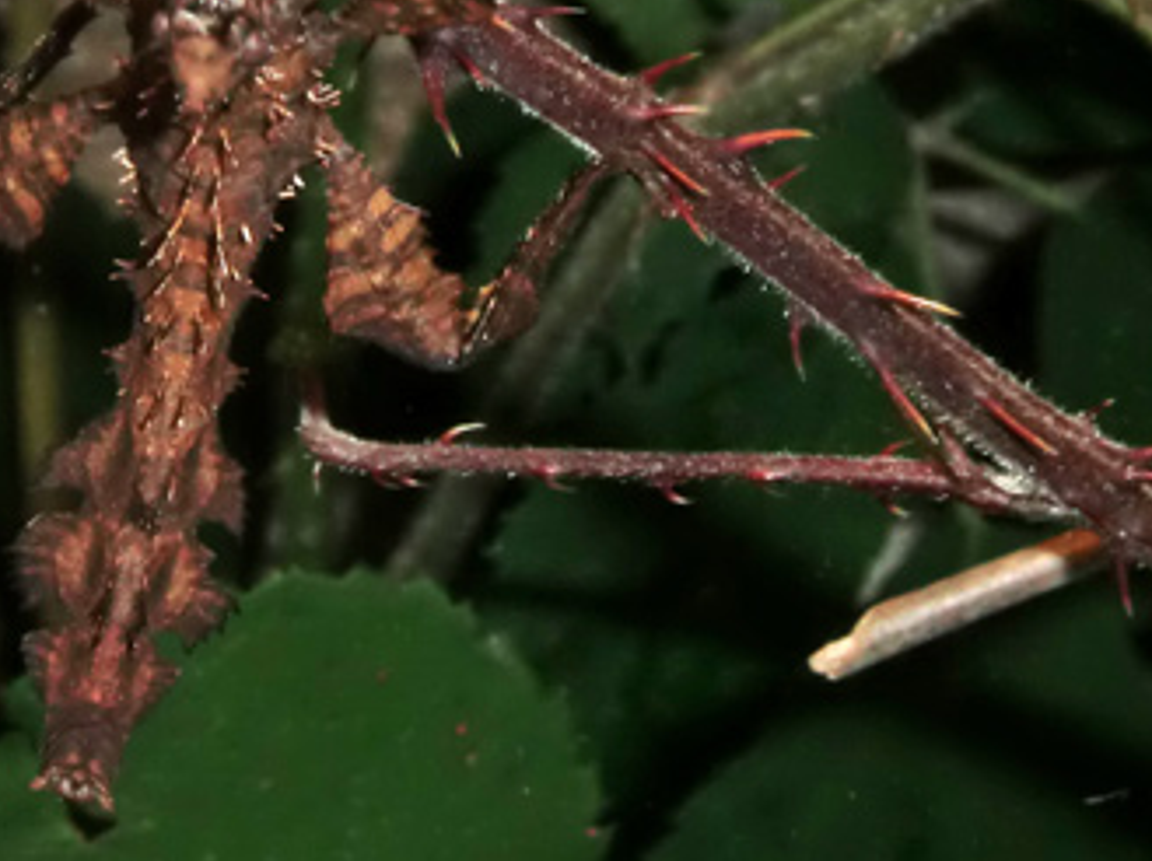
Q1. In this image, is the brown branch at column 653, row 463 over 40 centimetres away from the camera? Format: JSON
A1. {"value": false}

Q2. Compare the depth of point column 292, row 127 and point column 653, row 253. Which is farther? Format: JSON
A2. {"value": "point column 653, row 253"}

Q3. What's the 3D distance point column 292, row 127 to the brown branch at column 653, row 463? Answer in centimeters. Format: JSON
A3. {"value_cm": 3.2}

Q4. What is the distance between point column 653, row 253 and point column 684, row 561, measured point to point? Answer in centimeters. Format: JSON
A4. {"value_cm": 2.6}

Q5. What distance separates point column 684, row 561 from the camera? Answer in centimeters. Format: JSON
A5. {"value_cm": 32.0}

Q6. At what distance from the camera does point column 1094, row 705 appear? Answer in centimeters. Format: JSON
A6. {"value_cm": 32.4}

